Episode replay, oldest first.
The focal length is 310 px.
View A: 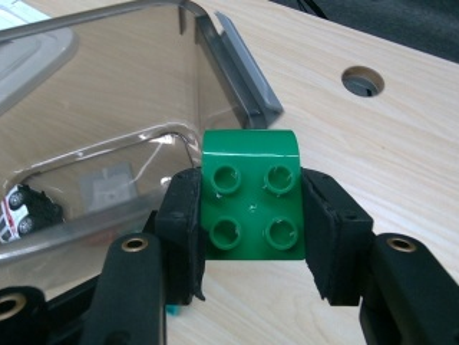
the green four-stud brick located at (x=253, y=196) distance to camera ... 9.7 cm
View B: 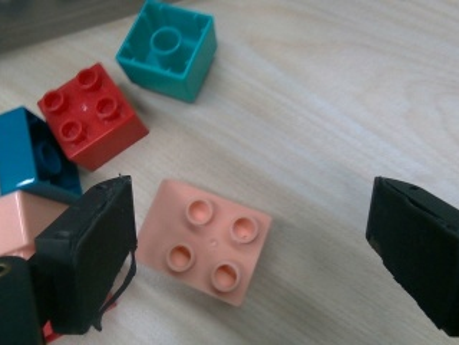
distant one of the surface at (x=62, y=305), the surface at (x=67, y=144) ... The surface at (x=67, y=144)
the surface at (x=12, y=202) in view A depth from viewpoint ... 24.2 cm
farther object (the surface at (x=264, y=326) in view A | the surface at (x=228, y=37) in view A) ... The surface at (x=264, y=326) in view A
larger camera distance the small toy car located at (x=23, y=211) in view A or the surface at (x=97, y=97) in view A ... The surface at (x=97, y=97) in view A
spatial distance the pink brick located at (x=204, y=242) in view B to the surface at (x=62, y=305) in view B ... 5.2 cm
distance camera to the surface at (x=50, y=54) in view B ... 15.6 cm
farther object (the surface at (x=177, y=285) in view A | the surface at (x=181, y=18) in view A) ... The surface at (x=181, y=18) in view A
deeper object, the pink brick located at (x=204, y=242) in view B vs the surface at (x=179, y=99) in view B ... The surface at (x=179, y=99) in view B
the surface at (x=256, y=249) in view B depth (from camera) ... 10.7 cm
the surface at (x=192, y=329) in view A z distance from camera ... 24.2 cm
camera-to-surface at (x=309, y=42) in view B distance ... 14.9 cm
